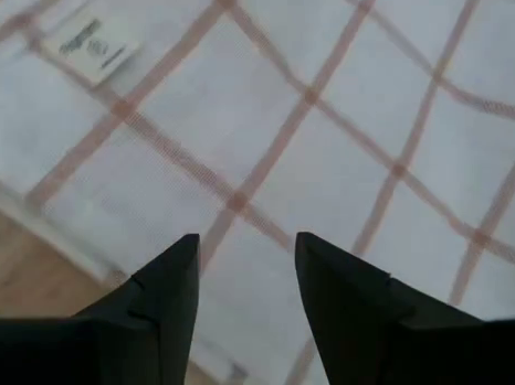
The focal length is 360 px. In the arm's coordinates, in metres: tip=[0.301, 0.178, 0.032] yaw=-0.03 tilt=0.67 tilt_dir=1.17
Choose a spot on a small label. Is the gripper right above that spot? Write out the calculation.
Small label: at (90, 43)
Spot straight below the gripper: (218, 261)
Gap right in the picture ≈ -0.058 m
Gap up in the picture ≈ 0.089 m
Picture right, in the arm's axes = (cos(yaw), sin(yaw)) = (cos(-0.03), sin(-0.03)) = (1.000, -0.030)
Picture up, in the arm's axes = (-sin(yaw), cos(yaw)) = (0.030, 1.000)
Move = gap right × picture right + gap up × picture up = -0.058 × (1.000, -0.030) + 0.089 × (0.030, 1.000) = (-0.055, 0.091) m
Target = tip + move = (0.301, 0.178) + (-0.055, 0.091) = (0.246, 0.269) m
Length of the move = √((-0.055)² + 0.091²) = 0.106 m
Lined up (within 0.02 m)? 0.106 ≥ 0.02, so no
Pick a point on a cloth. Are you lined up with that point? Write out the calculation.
Cloth: at (343, 114)
Spot straight below the gripper: (218, 261)
Gap right in the picture ≈ 0.068 m
Gap up in the picture ≈ 0.075 m
Picture right, in the arm's axes = (cos(yaw), sin(yaw)) = (cos(-0.03), sin(-0.03)) = (1.000, -0.030)
Picture up, in the arm's axes = (-sin(yaw), cos(yaw)) = (0.030, 1.000)
Move = gap right × picture right + gap up × picture up = 0.068 × (1.000, -0.030) + 0.075 × (0.030, 1.000) = (0.070, 0.073) m
Target = tip + move = (0.301, 0.178) + (0.070, 0.073) = (0.371, 0.251) m
Length of the move = √(0.070² + 0.073²) = 0.101 m
Lined up (within 0.02 m)? 0.101 ≥ 0.02, so no
